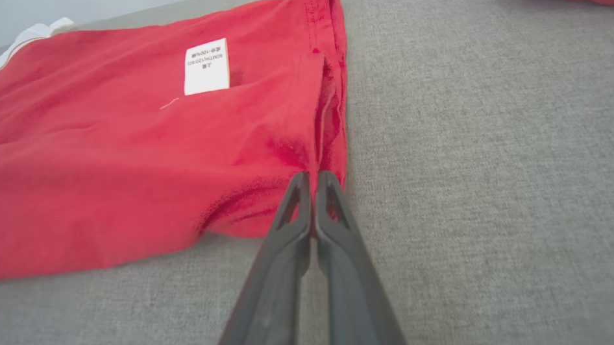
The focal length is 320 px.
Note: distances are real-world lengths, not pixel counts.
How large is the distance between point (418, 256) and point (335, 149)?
58 millimetres

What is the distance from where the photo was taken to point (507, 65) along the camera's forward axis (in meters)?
0.172

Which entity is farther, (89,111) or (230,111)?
(89,111)

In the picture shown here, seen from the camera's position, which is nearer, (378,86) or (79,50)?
(378,86)

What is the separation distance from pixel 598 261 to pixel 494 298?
0.041 metres

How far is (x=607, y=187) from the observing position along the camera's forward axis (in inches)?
4.70

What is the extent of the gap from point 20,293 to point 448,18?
0.292m

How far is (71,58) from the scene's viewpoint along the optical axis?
272mm

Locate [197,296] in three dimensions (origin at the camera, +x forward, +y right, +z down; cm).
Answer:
(13.2, -4.5, 5.1)

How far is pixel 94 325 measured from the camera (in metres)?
0.135

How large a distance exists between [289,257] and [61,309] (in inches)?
5.17

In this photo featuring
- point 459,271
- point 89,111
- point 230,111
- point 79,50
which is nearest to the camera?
point 459,271

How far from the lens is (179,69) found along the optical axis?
226mm

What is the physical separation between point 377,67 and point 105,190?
16.1cm

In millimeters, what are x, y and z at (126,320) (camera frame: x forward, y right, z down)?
(133, -75, 62)

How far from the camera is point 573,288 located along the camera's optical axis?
103mm

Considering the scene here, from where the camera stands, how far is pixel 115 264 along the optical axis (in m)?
0.150

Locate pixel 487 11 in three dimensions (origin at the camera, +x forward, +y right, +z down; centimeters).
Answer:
(20.9, 12.3, -11.1)

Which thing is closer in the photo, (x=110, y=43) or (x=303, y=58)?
(x=303, y=58)

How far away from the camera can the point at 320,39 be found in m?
0.208

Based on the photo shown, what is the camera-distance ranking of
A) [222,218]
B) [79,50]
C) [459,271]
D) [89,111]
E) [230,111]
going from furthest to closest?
[79,50] > [89,111] > [230,111] > [222,218] > [459,271]

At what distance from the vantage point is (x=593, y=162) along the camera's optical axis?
0.127 m

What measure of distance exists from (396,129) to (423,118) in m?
0.015
